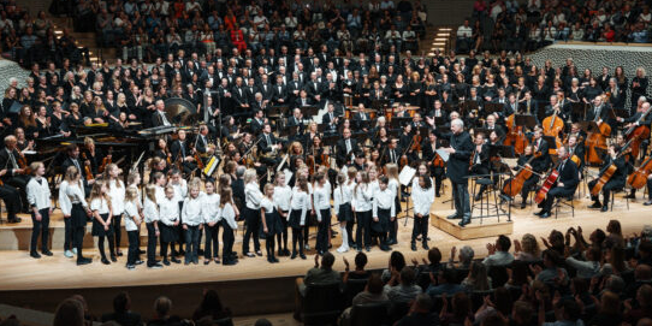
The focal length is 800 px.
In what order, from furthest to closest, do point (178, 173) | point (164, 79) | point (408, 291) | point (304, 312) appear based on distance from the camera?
point (164, 79) → point (178, 173) → point (304, 312) → point (408, 291)

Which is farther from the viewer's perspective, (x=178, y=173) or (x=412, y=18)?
(x=412, y=18)

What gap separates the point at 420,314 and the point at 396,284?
4.31ft

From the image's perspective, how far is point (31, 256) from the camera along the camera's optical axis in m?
12.4

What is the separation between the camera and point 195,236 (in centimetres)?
1200

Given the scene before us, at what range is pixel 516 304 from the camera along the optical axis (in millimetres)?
6464

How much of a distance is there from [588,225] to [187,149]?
7.10 meters

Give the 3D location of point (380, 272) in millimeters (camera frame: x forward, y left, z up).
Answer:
(9413, -639, -1274)

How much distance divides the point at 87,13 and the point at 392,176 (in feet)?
45.2

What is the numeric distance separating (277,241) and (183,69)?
25.6ft

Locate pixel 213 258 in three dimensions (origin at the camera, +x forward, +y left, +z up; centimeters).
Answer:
(1236, 172, -145)

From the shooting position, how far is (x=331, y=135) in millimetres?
14710

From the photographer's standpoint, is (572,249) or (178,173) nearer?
(572,249)

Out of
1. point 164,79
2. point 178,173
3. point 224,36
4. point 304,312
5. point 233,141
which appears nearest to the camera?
point 304,312

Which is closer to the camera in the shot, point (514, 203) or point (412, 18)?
point (514, 203)

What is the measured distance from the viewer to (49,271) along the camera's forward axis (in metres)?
11.8

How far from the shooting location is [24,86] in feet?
61.6

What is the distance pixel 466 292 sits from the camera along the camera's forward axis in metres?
7.60

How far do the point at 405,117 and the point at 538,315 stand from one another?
8.71m

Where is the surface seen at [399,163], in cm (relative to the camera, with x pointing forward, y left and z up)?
(1445, -133, 0)

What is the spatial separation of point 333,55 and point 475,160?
927 centimetres

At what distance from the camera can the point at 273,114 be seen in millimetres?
16928

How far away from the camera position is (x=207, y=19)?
2390cm
